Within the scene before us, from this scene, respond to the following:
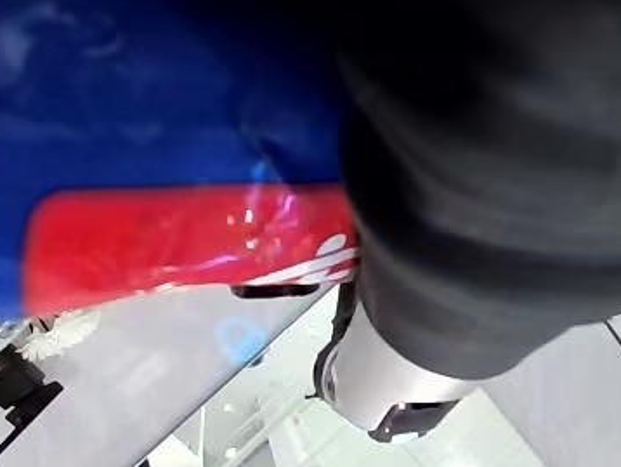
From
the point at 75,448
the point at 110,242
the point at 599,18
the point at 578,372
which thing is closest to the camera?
the point at 599,18

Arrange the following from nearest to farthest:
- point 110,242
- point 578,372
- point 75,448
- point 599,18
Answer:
1. point 599,18
2. point 110,242
3. point 75,448
4. point 578,372

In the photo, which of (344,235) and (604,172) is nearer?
(604,172)

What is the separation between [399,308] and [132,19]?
0.056 meters

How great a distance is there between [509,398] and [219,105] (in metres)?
0.743

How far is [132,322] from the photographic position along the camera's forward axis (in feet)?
1.926

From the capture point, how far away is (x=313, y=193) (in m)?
0.089

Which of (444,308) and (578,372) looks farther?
(578,372)

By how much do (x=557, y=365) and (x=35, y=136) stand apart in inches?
31.14

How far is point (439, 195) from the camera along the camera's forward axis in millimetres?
68

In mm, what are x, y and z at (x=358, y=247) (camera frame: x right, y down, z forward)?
(9, 3, 92)

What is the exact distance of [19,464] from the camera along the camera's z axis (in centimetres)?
56.8

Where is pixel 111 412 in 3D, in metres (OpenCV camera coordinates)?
(-0.217, 0.198, 0.585)

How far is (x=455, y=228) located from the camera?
0.070 m

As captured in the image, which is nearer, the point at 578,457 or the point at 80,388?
the point at 80,388

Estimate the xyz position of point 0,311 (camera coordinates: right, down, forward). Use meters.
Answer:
(-0.045, 0.012, 0.080)

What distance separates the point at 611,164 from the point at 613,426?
859 mm

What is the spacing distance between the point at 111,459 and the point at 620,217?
634 millimetres

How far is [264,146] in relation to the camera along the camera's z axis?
0.281 ft

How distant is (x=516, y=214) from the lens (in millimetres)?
65

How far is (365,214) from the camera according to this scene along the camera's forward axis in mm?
78

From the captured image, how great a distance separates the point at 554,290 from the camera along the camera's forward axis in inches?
2.82
